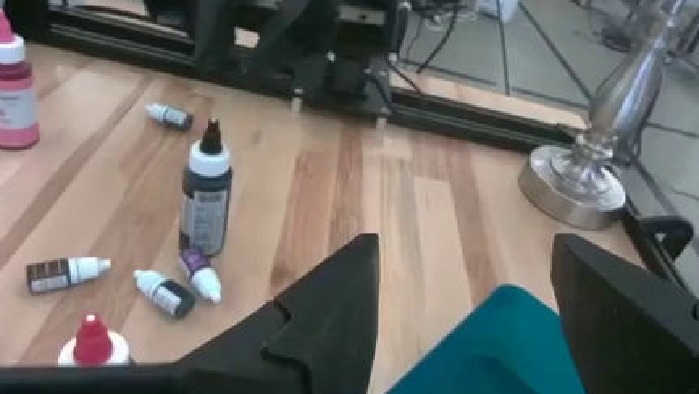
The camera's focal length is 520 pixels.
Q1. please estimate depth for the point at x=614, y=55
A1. 4128 mm.

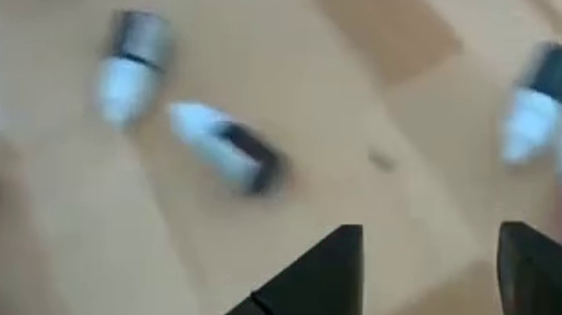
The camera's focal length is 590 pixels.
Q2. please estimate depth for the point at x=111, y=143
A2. 244 mm.

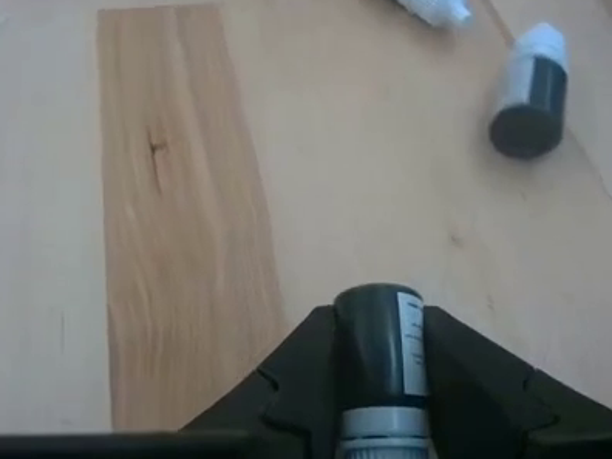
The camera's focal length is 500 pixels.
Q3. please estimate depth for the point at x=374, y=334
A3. 91 mm.

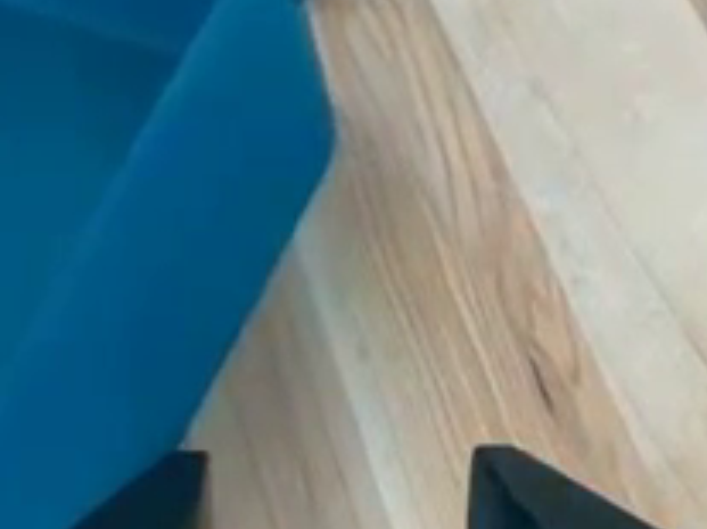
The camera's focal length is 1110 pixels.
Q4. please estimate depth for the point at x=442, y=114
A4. 226 mm.

